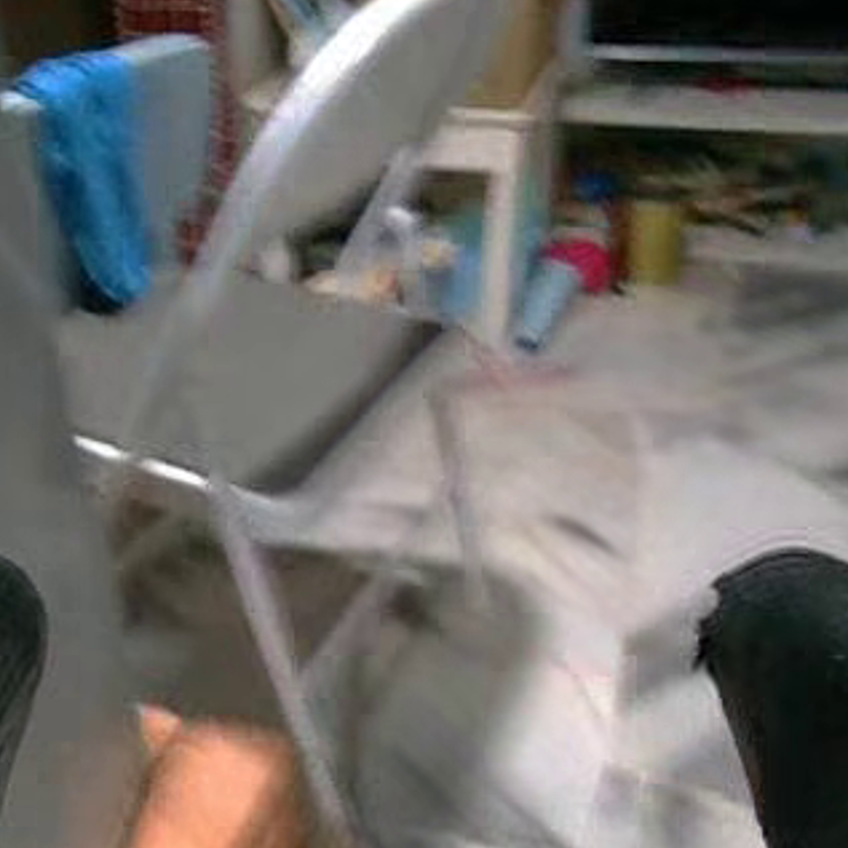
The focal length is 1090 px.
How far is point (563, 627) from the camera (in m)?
1.275
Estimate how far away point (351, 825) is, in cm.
106.5
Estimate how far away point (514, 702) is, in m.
1.186
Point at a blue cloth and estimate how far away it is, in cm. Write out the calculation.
Location: (89, 121)
Edge pixels: (66, 57), (141, 291)
Size in pixels = √((141 − 66)² + (291 − 57)²) = 246 px
Physical size ≈ 22.5 cm
Distance = focal length × physical size / size in pixels = 1090 × 22.5 / 246 = 99.7 cm
